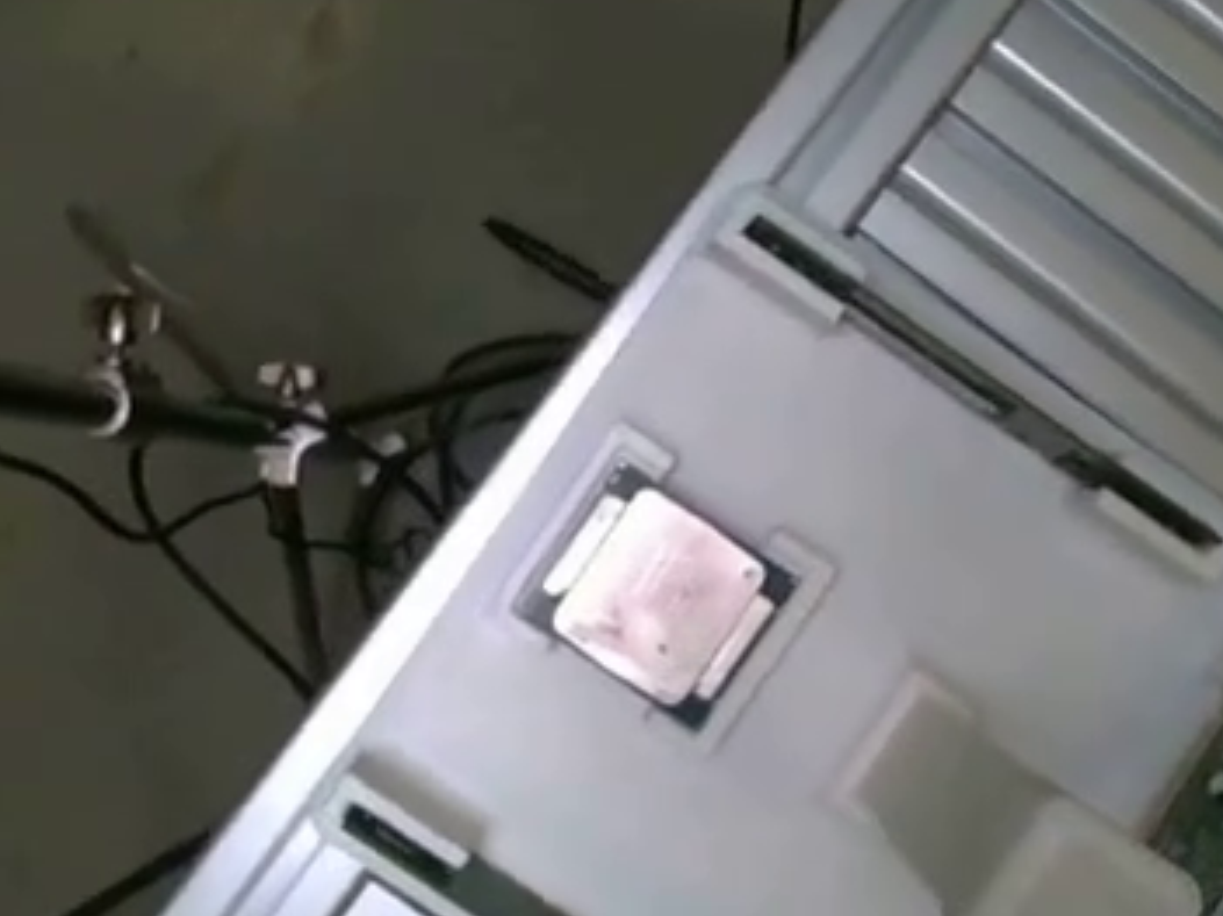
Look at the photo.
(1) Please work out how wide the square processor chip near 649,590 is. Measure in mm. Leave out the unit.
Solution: 50
